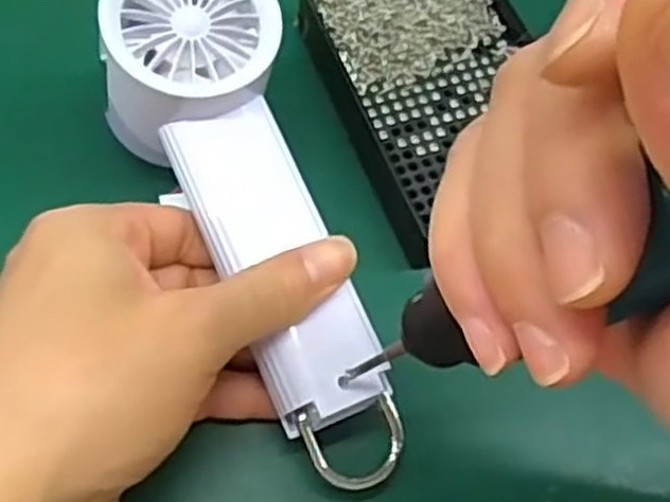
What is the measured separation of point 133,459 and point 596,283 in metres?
0.137

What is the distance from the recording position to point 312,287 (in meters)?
0.260

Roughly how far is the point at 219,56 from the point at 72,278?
0.336 feet

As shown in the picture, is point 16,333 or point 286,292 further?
point 286,292

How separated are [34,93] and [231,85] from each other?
16.8cm

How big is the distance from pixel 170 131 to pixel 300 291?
0.079 metres

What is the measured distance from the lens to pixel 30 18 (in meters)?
0.393

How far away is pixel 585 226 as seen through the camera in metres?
0.127

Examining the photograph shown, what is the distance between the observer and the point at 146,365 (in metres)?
0.210

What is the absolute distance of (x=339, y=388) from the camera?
0.863 ft

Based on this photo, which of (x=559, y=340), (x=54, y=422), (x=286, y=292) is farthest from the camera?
(x=286, y=292)

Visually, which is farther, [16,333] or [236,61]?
[236,61]

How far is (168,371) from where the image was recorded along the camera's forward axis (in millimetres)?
214

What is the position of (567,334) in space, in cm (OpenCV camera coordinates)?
(3.9, 1.4, 14.2)

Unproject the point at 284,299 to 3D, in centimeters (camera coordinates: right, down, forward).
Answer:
(-1.6, 1.5, 25.2)

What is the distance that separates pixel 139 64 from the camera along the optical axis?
0.268m

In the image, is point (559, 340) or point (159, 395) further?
point (159, 395)

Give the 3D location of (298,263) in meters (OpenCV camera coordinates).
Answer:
(-0.012, 0.004, 0.259)

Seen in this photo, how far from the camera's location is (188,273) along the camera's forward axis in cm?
29.2

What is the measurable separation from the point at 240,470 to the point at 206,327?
3.26 inches

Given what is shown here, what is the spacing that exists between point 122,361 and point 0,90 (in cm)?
24.4

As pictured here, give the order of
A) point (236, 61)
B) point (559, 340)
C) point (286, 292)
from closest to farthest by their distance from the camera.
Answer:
point (559, 340), point (286, 292), point (236, 61)

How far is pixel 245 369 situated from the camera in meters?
0.281
